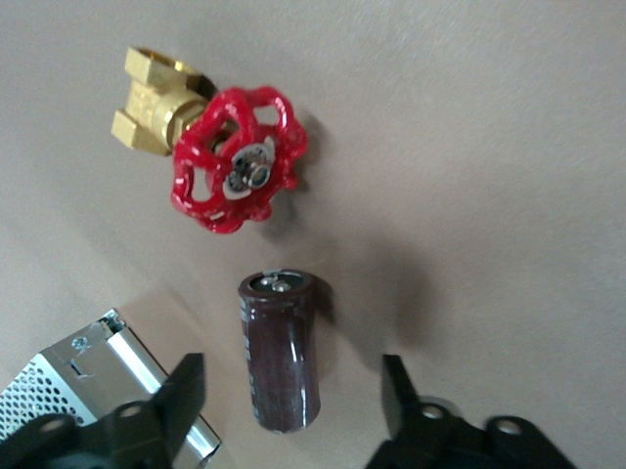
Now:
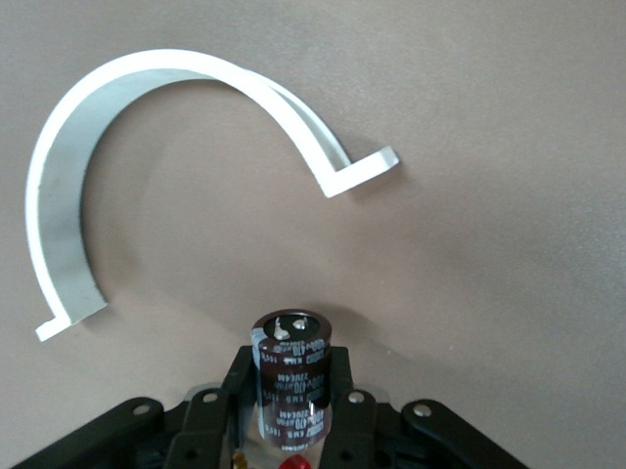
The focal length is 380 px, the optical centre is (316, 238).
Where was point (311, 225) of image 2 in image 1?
out of view
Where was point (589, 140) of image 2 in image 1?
out of view
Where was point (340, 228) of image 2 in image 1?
out of view
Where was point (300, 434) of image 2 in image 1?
moved
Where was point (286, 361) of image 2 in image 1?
moved
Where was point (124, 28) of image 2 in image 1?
out of view
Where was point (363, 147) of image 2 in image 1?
out of view
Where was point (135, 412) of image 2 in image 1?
on the gripper
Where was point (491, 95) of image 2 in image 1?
out of view
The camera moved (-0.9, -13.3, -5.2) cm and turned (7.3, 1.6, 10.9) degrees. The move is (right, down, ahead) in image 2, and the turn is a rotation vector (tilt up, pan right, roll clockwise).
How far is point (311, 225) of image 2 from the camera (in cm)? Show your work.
Same point in image 1: out of view, so can't triangulate
Depth ≈ 17.1 cm
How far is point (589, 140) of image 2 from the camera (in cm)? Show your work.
Same point in image 1: out of view, so can't triangulate
Depth ≈ 13.6 cm
